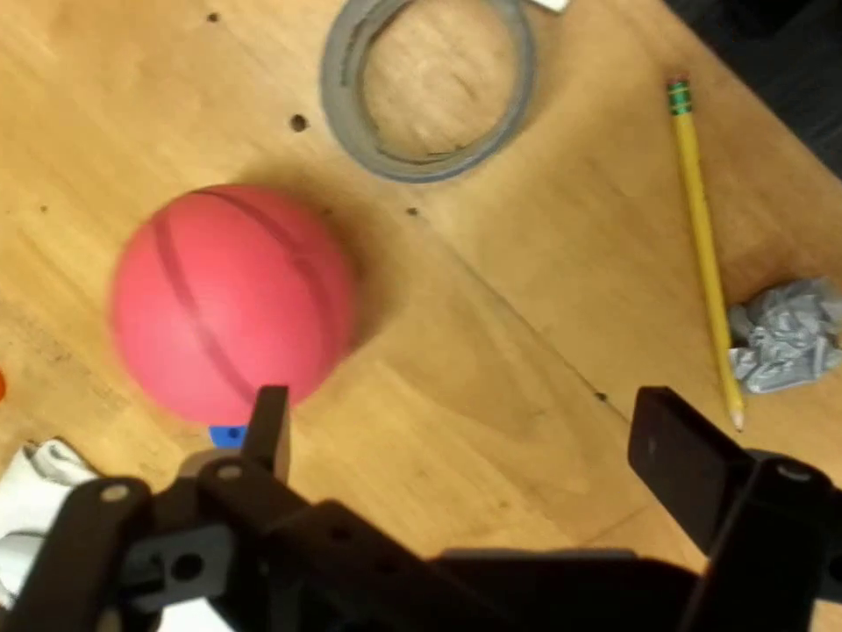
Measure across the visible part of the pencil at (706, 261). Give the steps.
Actual size ≈ 17.8 cm
Edge pixels: (675, 82), (736, 429)
Size in the image = √((736 - 675)² + (429 - 82)²) = 352 px
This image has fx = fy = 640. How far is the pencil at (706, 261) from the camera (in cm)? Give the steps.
Depth = focal length · actual size / size in the image = 640 · 17.8 / 352 = 32.4 cm
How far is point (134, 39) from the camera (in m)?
0.36
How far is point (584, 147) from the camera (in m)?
0.31
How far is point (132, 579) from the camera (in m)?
0.10
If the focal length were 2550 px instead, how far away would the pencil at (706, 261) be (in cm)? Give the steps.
Depth = focal length · actual size / size in the image = 2550 · 17.8 / 352 = 128.9 cm
